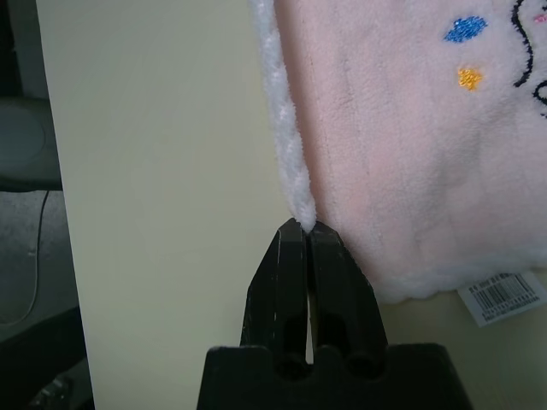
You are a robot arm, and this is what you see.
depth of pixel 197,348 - 0.139 m
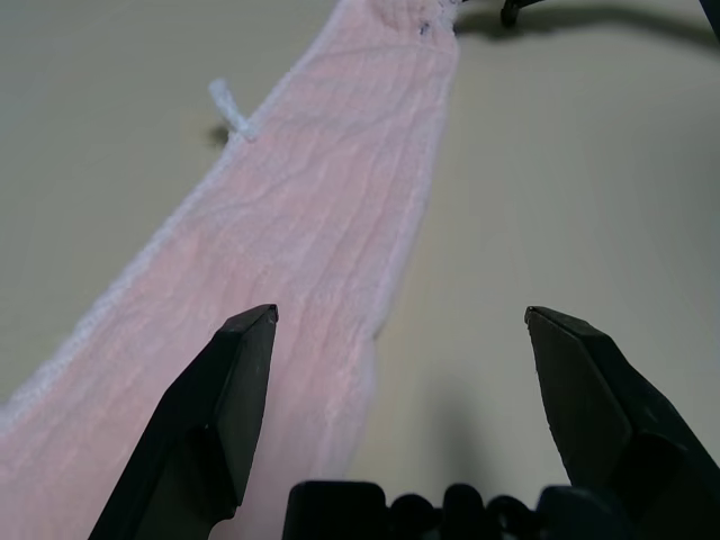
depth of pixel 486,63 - 0.362 m
